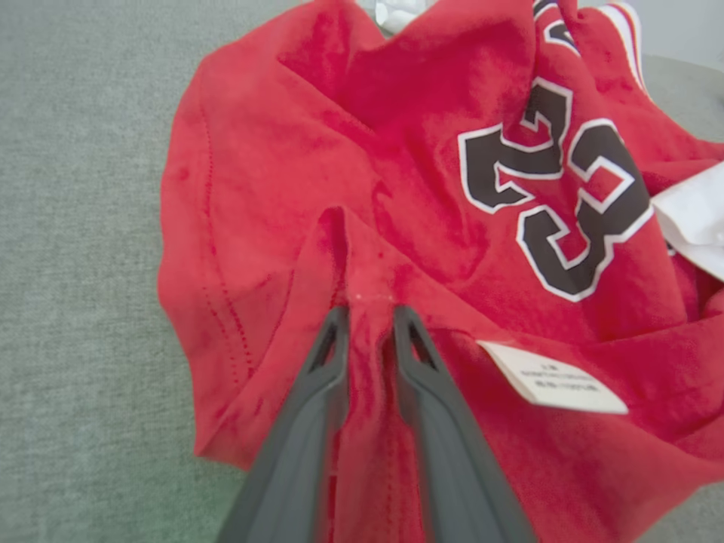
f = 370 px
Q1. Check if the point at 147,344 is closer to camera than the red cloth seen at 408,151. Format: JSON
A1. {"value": true}

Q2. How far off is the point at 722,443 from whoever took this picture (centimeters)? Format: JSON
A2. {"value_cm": 10.4}

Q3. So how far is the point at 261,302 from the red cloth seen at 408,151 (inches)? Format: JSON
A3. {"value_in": 3.6}

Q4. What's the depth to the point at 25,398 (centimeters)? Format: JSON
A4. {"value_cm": 9.7}

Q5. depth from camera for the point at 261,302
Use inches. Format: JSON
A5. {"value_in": 4.3}

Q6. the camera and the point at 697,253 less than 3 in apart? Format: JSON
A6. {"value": false}

